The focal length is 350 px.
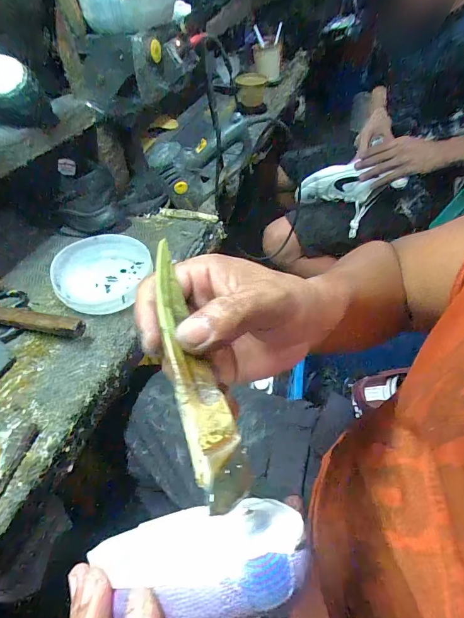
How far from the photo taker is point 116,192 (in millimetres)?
725

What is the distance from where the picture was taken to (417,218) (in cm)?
89.6

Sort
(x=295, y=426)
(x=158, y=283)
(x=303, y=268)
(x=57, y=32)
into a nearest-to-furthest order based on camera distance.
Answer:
(x=158, y=283) < (x=295, y=426) < (x=57, y=32) < (x=303, y=268)

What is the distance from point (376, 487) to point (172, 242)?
0.481 meters

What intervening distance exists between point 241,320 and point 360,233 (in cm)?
84.0

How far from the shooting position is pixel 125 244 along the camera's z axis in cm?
58.3

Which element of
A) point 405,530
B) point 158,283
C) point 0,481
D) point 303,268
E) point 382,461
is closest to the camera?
point 158,283

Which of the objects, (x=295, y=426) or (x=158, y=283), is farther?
(x=295, y=426)

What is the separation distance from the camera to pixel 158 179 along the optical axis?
2.286 feet

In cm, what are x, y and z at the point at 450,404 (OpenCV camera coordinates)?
(15.3, 6.6, 25.2)

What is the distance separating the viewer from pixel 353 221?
87.9 cm

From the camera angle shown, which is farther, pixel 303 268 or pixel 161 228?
pixel 303 268

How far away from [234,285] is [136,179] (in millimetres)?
601

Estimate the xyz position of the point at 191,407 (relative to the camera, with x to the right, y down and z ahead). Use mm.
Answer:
(-16, 40, 142)

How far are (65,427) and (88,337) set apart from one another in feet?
0.411

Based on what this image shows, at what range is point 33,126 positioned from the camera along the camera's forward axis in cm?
52.0

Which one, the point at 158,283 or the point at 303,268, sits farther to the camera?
the point at 303,268

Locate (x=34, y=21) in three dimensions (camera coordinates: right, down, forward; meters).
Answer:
(-0.299, -0.435, 0.513)

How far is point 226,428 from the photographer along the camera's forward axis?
144 mm

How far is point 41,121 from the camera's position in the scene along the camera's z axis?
525mm

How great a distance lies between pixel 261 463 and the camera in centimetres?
43.4

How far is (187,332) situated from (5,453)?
333 millimetres

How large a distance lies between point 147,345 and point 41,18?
0.634 meters
